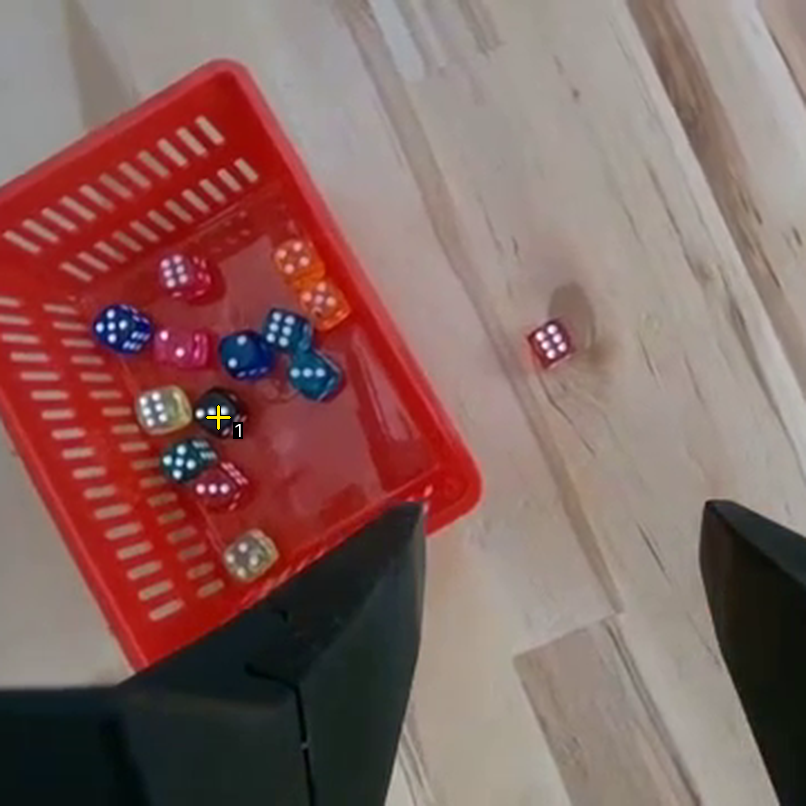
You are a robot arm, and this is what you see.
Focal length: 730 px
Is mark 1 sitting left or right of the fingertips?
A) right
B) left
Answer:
B
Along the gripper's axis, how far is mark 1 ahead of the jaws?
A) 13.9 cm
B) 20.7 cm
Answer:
A
